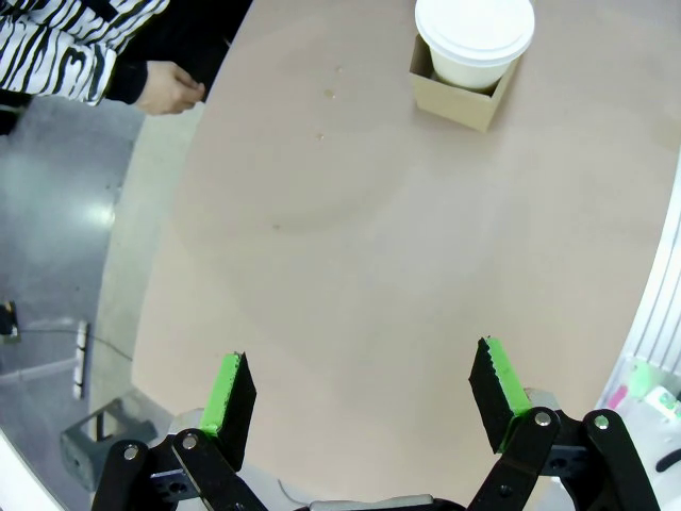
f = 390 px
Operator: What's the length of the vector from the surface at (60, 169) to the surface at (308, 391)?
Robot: 225.6 cm
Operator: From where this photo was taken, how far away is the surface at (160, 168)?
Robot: 158.7 cm
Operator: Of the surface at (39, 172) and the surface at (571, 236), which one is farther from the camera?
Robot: the surface at (39, 172)
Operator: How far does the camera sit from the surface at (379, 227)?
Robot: 42.7 cm
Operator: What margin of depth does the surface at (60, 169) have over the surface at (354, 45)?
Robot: 140.7 cm
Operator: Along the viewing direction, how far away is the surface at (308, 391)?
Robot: 45.6 cm
